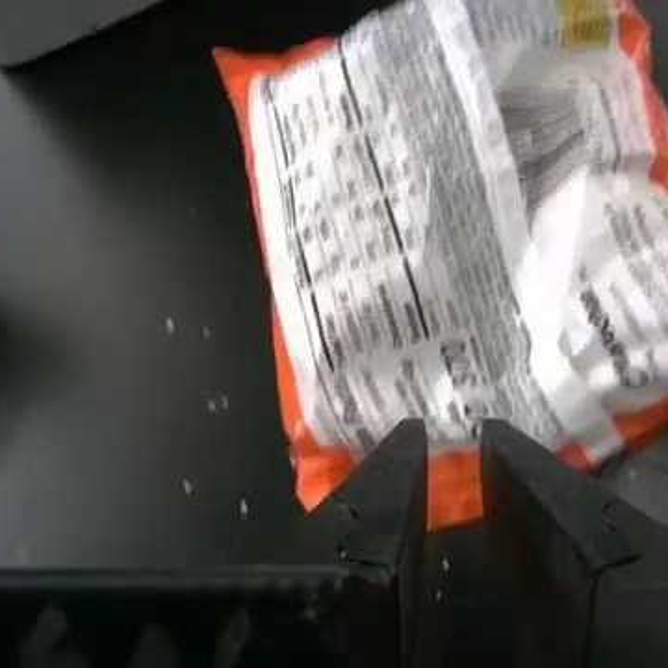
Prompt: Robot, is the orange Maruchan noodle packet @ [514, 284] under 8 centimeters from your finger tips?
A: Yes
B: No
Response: A

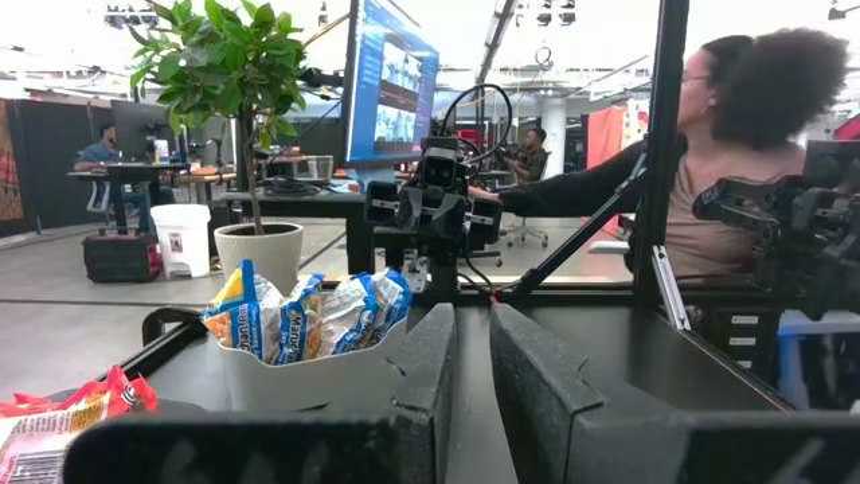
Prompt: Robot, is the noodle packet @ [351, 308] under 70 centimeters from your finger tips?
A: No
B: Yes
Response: B

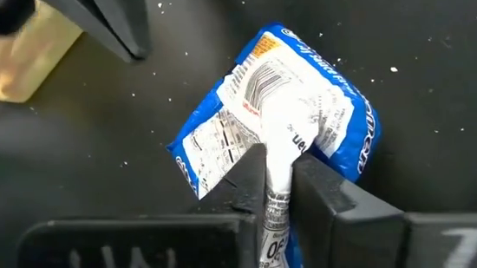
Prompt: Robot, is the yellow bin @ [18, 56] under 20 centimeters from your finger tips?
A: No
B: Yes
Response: A

